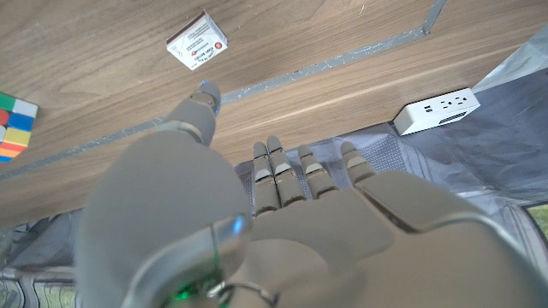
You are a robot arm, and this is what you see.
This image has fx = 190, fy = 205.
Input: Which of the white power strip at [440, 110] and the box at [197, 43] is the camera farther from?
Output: the white power strip
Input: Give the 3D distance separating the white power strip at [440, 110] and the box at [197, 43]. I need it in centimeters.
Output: 49.9 cm
